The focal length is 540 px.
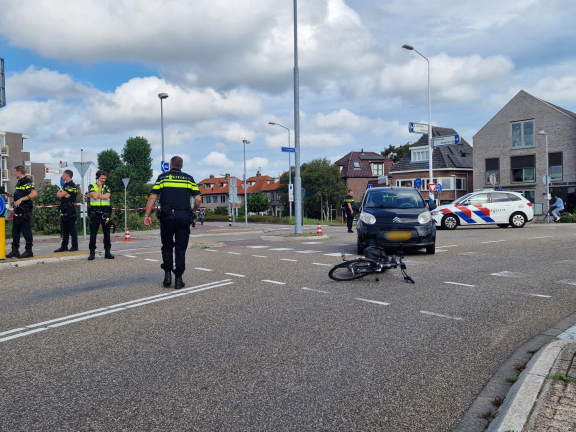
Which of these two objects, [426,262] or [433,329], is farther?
[426,262]

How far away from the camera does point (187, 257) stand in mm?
12295

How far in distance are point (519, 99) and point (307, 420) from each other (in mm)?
50779

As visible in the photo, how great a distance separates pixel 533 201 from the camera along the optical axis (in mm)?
46151

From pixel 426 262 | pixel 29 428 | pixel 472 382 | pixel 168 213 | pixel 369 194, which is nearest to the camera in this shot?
pixel 29 428

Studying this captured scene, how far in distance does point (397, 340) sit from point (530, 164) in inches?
1857

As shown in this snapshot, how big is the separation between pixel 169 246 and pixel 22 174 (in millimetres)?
5341

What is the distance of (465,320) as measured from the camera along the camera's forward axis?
5.60 meters

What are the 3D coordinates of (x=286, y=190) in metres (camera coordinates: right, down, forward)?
(-0.19, -3.76, 79.31)

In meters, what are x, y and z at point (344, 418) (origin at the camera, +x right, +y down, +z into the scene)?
(0.34, 1.20, 3.17)

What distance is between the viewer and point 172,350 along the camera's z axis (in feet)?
15.1

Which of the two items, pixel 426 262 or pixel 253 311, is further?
pixel 426 262

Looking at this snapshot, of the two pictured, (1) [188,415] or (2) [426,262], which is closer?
(1) [188,415]

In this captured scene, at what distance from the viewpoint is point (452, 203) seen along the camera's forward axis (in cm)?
2245

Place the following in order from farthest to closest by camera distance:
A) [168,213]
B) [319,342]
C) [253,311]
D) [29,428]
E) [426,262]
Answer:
1. [426,262]
2. [168,213]
3. [253,311]
4. [319,342]
5. [29,428]

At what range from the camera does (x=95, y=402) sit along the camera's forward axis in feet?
11.3

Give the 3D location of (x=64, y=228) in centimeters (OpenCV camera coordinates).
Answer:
(-522, 29, 1275)

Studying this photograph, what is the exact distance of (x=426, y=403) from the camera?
3390mm

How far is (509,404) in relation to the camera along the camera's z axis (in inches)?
121

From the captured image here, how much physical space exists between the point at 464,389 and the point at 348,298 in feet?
10.6

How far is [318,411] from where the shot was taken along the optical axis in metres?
3.27

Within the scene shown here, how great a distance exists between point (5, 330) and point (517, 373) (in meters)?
4.71

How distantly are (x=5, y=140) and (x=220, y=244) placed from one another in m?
71.7
